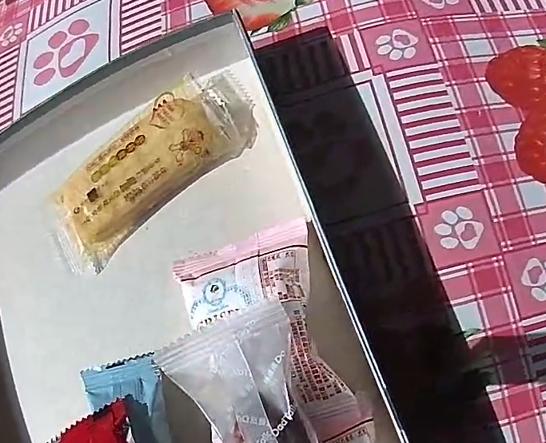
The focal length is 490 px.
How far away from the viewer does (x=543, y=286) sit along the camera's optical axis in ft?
0.592

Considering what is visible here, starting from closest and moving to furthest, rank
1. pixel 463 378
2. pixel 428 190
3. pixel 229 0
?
1. pixel 463 378
2. pixel 428 190
3. pixel 229 0

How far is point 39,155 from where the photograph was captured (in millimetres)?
244

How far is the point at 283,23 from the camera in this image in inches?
9.58

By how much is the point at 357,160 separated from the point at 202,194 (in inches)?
2.75

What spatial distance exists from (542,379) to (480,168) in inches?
3.71

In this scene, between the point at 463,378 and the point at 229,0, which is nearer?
the point at 463,378

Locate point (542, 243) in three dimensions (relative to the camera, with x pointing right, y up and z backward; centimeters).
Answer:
(11.2, -0.6, -18.6)

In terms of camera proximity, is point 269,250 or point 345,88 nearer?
point 269,250

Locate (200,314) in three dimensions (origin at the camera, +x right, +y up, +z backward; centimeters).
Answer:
(-2.9, -3.5, -18.9)

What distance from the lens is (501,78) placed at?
210 mm

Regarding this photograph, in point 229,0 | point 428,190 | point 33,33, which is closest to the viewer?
point 428,190

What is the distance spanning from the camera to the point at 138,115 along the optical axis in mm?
228

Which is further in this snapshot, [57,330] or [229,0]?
[229,0]

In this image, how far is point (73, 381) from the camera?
0.211m

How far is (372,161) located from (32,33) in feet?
0.812

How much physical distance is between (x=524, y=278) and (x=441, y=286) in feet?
0.117

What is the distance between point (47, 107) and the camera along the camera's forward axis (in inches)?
8.63

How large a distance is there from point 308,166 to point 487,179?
7.8 cm

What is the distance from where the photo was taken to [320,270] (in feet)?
0.656

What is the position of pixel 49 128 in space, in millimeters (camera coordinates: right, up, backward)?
(-115, 51, -231)

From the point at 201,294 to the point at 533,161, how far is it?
0.502ft

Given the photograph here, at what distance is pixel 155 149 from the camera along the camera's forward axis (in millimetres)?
217
